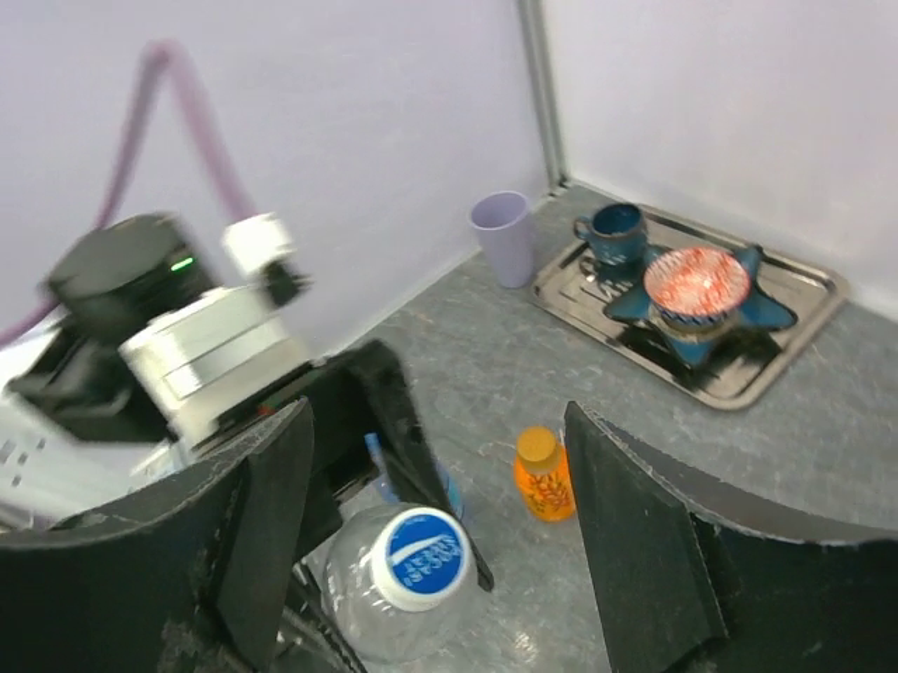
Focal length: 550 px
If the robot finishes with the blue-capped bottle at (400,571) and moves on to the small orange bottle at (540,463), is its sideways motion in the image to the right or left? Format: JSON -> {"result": "right"}
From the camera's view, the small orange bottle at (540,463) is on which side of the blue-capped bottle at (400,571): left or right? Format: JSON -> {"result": "right"}
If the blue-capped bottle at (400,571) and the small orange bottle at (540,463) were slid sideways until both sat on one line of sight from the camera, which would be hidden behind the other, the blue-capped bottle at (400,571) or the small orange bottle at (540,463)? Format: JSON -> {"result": "the small orange bottle"}
